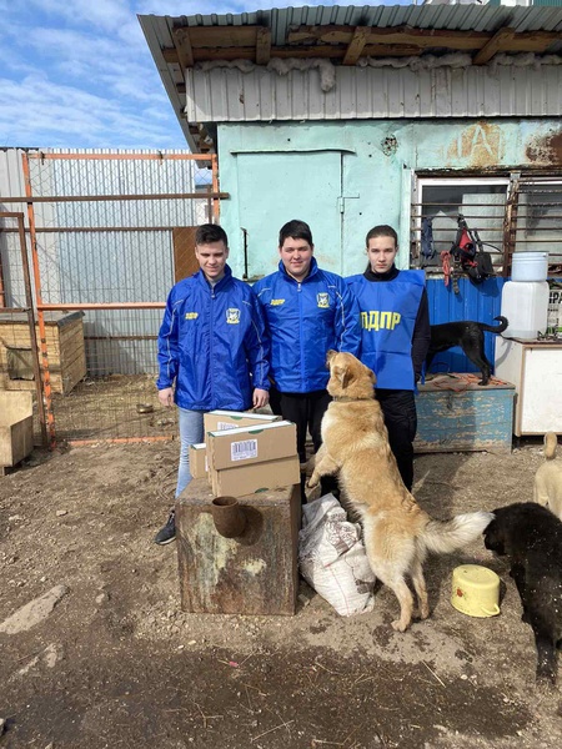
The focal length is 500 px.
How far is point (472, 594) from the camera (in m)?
2.973
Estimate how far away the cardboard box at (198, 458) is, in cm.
326.4
